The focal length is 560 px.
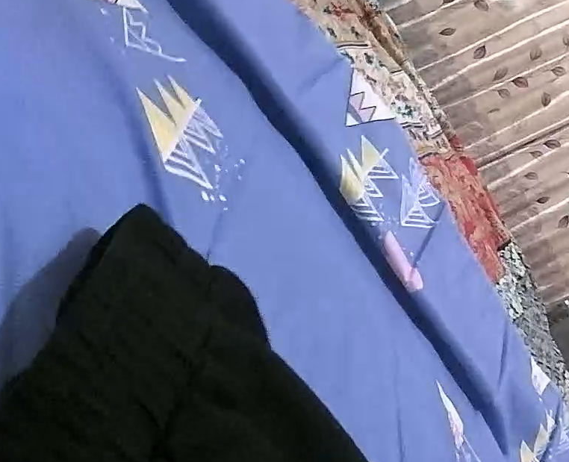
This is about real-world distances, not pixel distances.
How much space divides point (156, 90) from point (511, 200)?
4.372ft

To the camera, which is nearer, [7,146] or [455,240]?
[7,146]

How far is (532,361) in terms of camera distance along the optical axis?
33.14 inches

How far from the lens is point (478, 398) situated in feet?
2.369

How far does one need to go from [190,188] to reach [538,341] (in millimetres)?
776

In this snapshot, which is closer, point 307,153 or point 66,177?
point 66,177

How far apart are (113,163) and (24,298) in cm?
11.4

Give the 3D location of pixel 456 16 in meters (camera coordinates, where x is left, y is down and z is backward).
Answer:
(-0.440, -0.550, -1.279)

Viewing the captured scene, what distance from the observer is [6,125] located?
23.6 cm

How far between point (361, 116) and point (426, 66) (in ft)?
2.587

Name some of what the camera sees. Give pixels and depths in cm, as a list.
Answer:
- patterned curtain (561,24): 124.3 cm

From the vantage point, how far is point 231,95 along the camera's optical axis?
1.634 feet

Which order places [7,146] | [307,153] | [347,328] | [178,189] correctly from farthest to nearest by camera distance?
1. [307,153]
2. [347,328]
3. [178,189]
4. [7,146]

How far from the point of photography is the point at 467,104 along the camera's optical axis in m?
1.383

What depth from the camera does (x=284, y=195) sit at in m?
0.473

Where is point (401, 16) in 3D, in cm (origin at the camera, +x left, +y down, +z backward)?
(-30.2, -54.2, -130.2)

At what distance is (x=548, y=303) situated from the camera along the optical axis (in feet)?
5.038

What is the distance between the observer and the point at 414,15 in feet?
4.243
